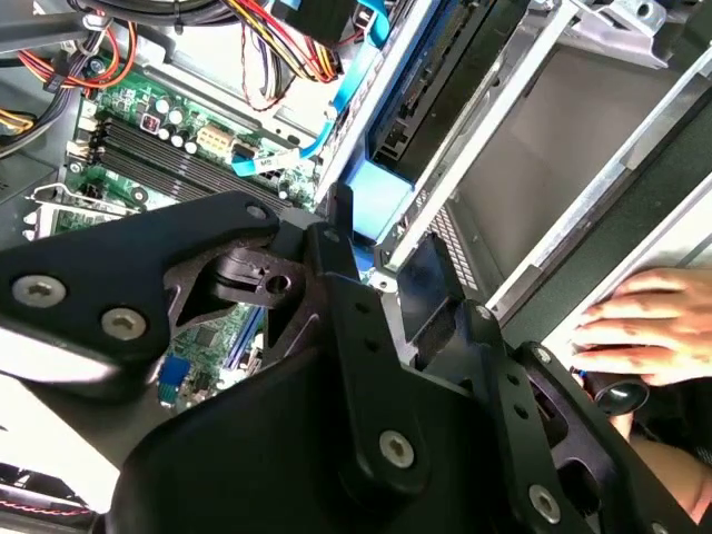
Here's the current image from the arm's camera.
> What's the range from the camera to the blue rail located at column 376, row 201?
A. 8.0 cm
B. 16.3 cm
B
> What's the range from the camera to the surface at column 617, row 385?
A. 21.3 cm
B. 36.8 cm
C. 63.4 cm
B
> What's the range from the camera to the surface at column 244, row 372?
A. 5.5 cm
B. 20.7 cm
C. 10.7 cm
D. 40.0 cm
D
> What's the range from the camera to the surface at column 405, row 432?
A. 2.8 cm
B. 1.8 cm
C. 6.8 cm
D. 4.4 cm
C
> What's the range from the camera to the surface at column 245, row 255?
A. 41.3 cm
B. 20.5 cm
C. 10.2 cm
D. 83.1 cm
C
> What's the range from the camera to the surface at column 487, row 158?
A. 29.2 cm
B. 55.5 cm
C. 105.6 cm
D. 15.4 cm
A
